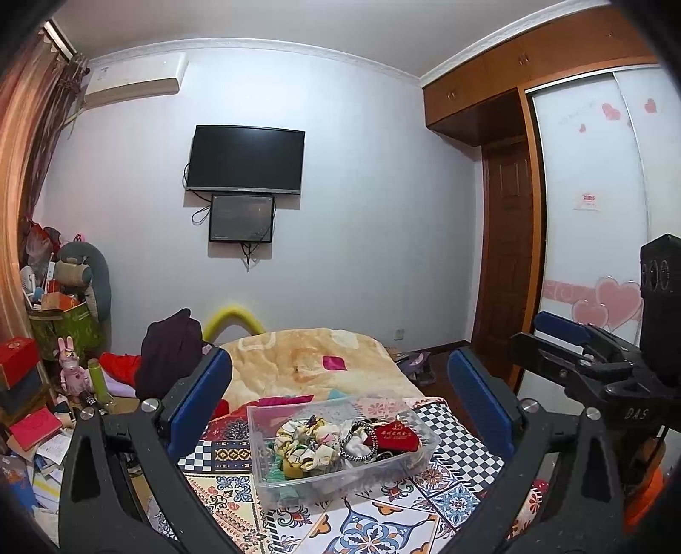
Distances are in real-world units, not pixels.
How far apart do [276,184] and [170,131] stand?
0.874 meters

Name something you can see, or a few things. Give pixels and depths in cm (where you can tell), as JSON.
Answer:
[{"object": "TV", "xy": [245, 159], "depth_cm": 143.1}, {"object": "clear plastic bin", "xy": [265, 431]}, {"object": "red pouch", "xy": [398, 436], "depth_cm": 31.3}, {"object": "wardrobe", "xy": [596, 192]}, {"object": "patterned bedspread", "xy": [370, 524]}, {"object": "dark garment", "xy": [170, 354], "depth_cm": 76.7}]

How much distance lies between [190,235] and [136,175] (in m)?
0.600

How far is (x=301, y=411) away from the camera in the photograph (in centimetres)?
39.0

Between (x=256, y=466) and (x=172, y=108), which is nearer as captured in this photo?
(x=256, y=466)

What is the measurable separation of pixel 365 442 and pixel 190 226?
5.199 ft

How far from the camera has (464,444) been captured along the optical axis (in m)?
0.363

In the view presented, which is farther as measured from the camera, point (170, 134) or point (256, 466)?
point (170, 134)

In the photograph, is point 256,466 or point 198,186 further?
point 198,186

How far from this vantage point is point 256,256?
1.619 meters

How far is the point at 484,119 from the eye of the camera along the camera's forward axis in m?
1.593

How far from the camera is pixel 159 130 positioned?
1236mm

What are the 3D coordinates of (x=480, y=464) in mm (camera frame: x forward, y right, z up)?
(307, 235, -318)

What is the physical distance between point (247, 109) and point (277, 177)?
577 millimetres

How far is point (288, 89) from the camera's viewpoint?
1.516m

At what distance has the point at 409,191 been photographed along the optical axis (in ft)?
6.488

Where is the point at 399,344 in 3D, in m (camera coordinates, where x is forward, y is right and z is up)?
(2.143, 0.497, -0.595)

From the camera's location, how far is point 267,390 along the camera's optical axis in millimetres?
760
